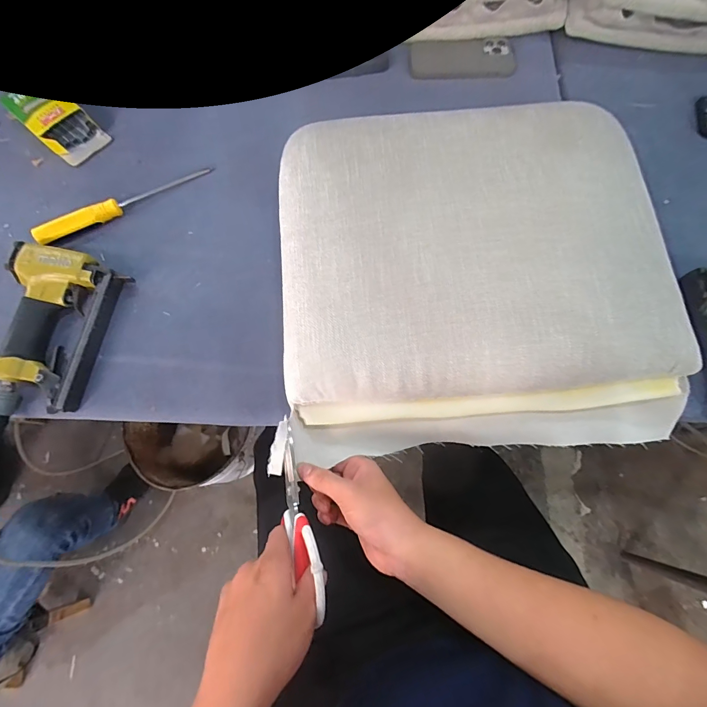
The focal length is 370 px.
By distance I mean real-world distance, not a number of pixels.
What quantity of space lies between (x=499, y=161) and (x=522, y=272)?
15.5 cm

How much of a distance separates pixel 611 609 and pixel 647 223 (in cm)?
39.9

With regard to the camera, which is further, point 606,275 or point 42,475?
point 42,475

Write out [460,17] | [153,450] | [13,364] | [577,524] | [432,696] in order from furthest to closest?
[577,524] > [153,450] > [460,17] > [13,364] > [432,696]

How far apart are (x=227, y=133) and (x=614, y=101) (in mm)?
622

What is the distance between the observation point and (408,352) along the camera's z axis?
15.03 inches

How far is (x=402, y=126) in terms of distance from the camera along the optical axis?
1.563ft

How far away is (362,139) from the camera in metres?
0.465

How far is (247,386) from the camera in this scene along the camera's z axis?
1.453 ft

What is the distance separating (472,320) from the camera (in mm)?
387

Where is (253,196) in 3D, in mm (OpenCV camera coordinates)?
(-142, -223, 522)

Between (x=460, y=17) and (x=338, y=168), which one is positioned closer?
(x=338, y=168)

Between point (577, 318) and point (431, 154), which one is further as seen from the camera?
point (431, 154)

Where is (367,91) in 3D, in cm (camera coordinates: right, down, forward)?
(2.3, -42.0, 58.7)

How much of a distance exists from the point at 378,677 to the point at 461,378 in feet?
0.975

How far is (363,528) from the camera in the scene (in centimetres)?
35.1

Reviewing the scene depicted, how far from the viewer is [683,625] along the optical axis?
3.407ft

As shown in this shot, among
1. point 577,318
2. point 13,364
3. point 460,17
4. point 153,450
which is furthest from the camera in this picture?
point 153,450

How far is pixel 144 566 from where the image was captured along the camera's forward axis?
3.613 ft

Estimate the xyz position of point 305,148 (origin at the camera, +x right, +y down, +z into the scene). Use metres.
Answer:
(-0.060, -0.257, 0.457)

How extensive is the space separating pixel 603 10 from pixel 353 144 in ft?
1.574

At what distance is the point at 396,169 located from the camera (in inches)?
17.69

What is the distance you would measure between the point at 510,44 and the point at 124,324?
29.29 inches
